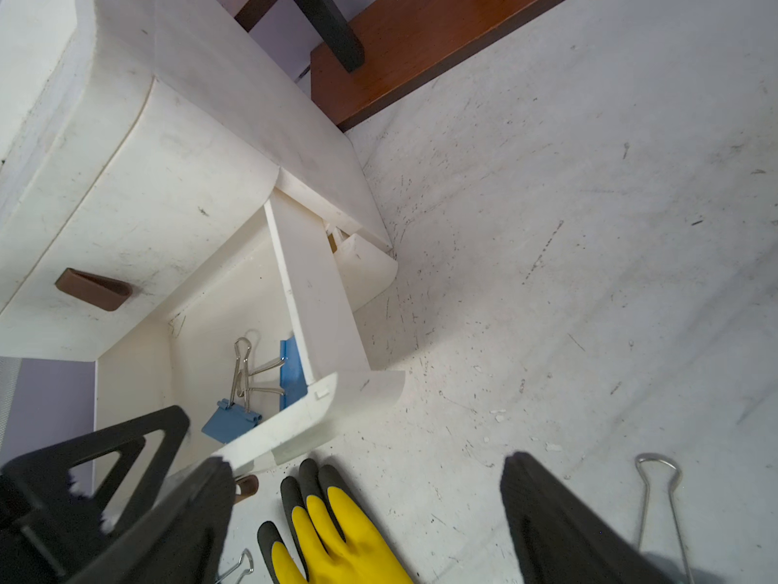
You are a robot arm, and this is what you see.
For the fingertips to be even with the glove, the arm must advance 8.3 cm.
The lateral and vertical move bringing the gripper in line with the glove is 1.5 cm to the left and 20.9 cm down.
